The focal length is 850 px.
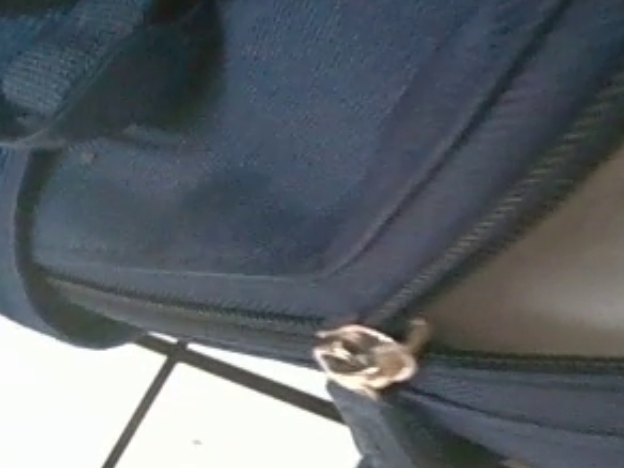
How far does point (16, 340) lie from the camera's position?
0.806 feet

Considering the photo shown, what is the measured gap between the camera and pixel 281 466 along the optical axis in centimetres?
18.6

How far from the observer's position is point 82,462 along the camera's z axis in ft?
0.694

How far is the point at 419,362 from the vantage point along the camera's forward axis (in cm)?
10.8

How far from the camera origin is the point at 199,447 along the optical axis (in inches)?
7.81

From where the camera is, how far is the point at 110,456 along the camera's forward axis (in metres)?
0.209

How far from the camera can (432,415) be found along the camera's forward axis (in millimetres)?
115

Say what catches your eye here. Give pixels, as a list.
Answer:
- metal zip slider [366, 357]
